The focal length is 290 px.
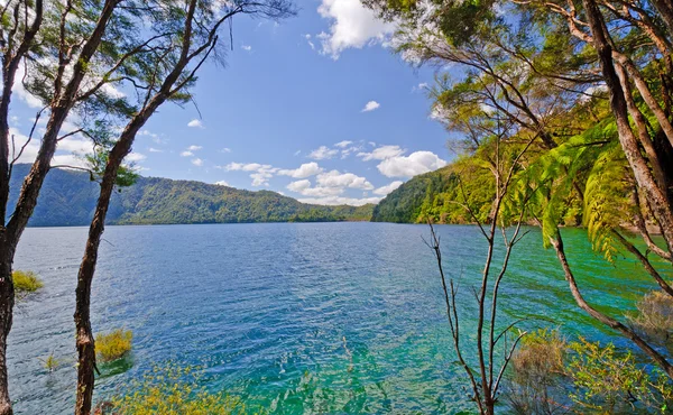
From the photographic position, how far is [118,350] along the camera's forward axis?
1191 centimetres

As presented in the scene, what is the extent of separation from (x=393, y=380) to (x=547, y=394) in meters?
4.02

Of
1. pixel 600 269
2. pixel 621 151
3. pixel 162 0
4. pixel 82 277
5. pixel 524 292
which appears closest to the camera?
pixel 621 151

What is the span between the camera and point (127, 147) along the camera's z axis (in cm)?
464

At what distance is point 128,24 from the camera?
6.38 m

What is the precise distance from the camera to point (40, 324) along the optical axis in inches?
632

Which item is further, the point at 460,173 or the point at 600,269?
the point at 600,269

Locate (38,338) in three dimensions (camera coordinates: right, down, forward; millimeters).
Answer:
(-14711, 6455, 14109)

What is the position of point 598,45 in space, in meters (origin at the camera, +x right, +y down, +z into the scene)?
(2.29, -1.41, 2.49)

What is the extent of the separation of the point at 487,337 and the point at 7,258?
14.2 metres

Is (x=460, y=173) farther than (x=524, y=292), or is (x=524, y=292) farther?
(x=524, y=292)

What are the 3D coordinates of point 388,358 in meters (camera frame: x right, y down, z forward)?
(1.91, 5.51, 10.44)

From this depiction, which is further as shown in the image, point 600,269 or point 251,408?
point 600,269

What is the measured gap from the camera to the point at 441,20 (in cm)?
608

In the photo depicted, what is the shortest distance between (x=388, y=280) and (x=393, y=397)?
54.8 feet

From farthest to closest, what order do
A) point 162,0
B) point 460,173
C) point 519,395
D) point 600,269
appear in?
point 600,269
point 460,173
point 519,395
point 162,0

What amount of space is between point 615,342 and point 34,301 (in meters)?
33.7

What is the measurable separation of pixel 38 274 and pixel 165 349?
101ft

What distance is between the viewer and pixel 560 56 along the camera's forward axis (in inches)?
233

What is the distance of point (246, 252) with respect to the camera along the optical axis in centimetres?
4866

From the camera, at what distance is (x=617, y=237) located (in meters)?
3.78

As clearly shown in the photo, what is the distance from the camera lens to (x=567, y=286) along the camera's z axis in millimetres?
18594

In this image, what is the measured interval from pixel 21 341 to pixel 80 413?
593 inches
